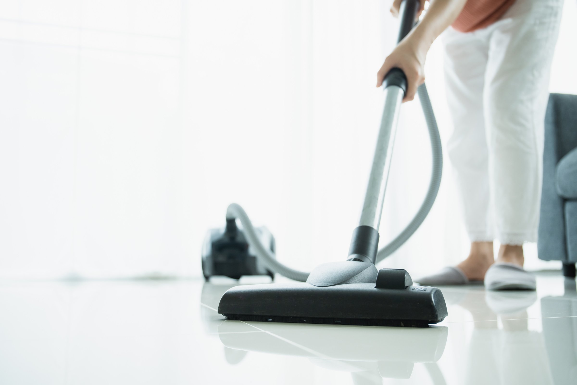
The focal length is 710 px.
depth at pixel [568, 119]	2.42 m
closest between pixel [47, 107] and the black nozzle joint @ [364, 244]	The black nozzle joint @ [364, 244]
deeper object, the gray slipper @ [509, 278] vs pixel [61, 196]	Pixel [61, 196]
distance the black nozzle joint @ [364, 244] to the gray slipper @ [509, 278]	0.55 m
pixel [55, 252] depth estimate	2.29 m
